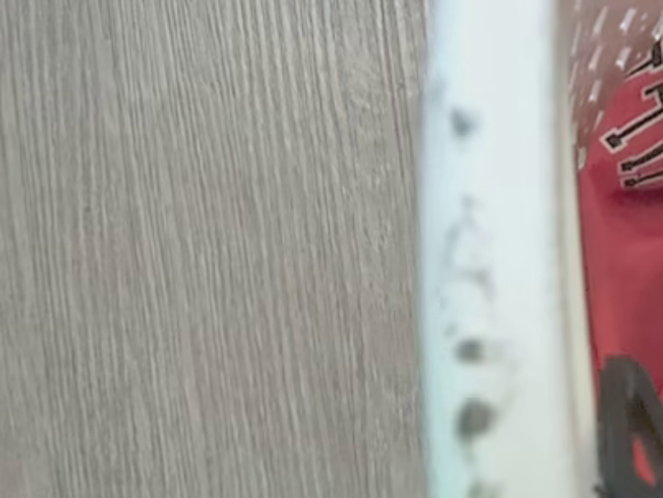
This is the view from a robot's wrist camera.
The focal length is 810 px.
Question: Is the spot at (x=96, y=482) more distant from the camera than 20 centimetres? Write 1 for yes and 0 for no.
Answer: 1

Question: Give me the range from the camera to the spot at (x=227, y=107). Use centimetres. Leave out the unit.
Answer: 32.7

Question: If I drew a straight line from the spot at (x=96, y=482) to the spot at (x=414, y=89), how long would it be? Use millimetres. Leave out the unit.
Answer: 182

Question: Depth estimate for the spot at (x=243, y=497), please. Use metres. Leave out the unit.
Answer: 0.306

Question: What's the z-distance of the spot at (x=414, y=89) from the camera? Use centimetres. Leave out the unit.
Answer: 31.4

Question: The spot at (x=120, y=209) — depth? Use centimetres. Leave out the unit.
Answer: 32.9

